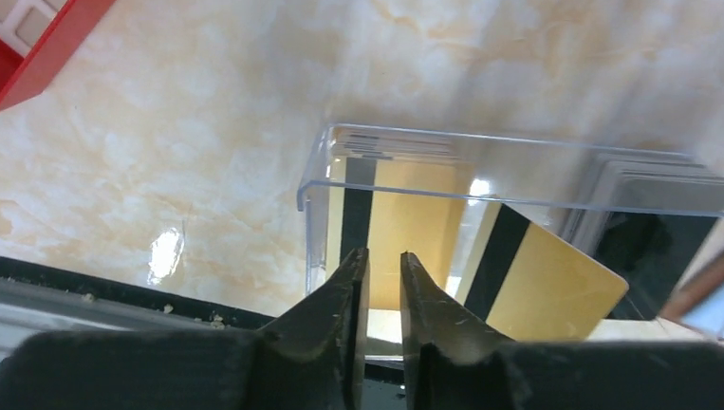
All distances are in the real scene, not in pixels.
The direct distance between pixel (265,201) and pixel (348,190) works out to 6cm.
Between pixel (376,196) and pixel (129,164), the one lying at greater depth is pixel (129,164).
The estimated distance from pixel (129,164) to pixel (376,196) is 13cm.
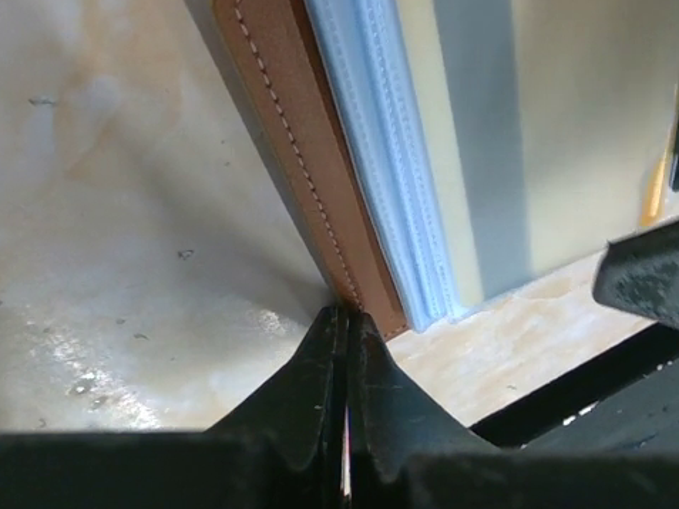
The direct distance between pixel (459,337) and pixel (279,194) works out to 9cm.
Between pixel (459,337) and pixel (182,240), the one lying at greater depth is pixel (459,337).
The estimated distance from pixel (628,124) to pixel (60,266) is 12cm.
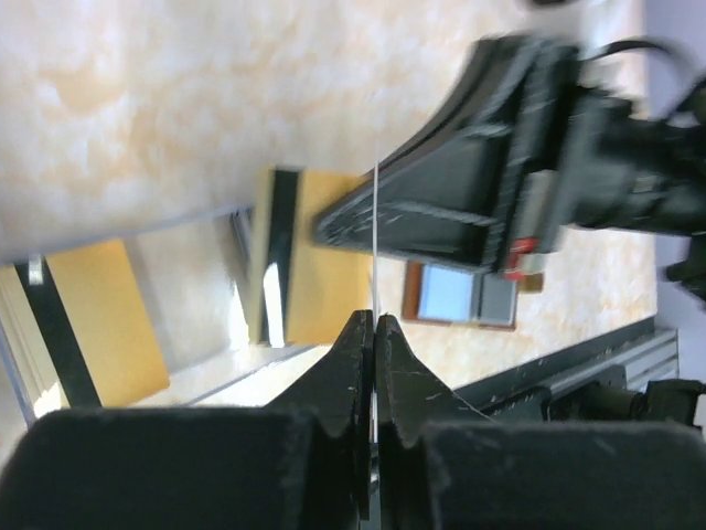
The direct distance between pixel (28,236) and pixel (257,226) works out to 14cm.
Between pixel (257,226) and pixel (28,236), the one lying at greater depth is pixel (28,236).
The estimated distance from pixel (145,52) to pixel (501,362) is 42cm.
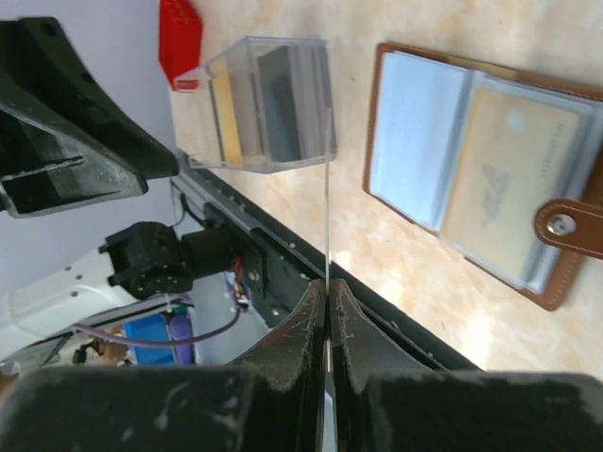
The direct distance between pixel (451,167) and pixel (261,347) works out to 17cm.
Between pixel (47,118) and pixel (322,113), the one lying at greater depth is pixel (322,113).
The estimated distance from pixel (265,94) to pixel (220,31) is 18cm.
